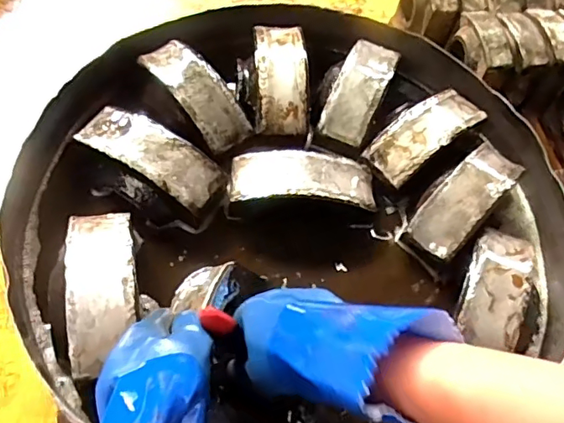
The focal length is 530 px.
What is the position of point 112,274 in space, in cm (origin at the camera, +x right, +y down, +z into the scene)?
(-15.3, 5.7, 47.6)

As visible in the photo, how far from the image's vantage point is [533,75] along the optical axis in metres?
1.059

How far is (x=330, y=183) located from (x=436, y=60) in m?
0.247

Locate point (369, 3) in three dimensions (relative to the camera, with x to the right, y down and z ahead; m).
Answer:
(0.228, -0.540, 1.373)

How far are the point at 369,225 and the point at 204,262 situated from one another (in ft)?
0.624

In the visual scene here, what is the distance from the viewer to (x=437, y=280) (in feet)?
1.911

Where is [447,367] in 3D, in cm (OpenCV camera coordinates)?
(10.0, 9.4, 31.9)

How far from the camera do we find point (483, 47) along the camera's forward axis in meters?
1.057

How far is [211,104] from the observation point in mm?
597

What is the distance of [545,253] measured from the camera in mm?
602

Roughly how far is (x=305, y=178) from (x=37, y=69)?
0.898 m

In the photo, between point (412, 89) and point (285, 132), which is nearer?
point (285, 132)

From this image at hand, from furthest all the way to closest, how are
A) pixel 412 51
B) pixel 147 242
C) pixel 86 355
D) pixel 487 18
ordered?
1. pixel 487 18
2. pixel 412 51
3. pixel 147 242
4. pixel 86 355

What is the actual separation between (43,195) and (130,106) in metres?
0.155

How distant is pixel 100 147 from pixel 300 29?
299 millimetres

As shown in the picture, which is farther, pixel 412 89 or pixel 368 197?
pixel 412 89

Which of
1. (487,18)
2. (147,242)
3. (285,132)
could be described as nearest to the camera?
(147,242)

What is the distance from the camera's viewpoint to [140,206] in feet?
1.841

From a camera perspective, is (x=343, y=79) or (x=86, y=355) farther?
(x=343, y=79)

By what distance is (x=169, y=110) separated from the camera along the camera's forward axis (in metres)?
0.605

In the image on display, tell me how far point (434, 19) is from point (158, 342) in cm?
99.3

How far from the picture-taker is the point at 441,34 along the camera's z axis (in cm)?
115.5

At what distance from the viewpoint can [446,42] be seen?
1.160m
